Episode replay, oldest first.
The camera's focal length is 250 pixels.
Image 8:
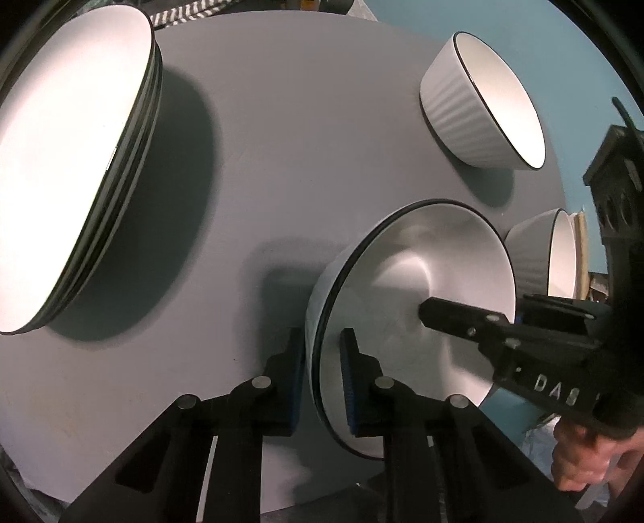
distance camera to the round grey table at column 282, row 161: 12.3 cm
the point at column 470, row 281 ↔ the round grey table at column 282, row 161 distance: 12.4 cm
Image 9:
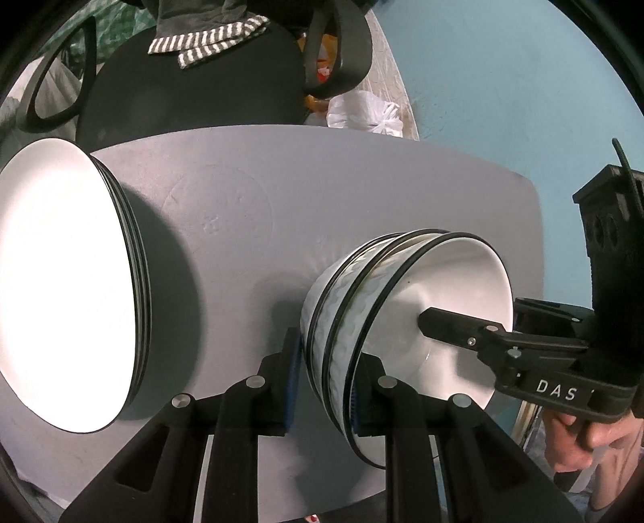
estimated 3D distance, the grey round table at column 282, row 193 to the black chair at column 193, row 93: 35.2 cm
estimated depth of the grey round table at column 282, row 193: 15.1 cm
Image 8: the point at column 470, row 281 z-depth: 12.3 cm
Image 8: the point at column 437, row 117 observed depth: 13.3 cm
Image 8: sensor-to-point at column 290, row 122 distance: 12.2 cm
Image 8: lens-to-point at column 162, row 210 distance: 10.6 cm
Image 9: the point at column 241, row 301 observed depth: 14.6 cm
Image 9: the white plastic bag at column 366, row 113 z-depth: 50.9 cm
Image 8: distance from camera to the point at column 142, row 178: 10.0 cm
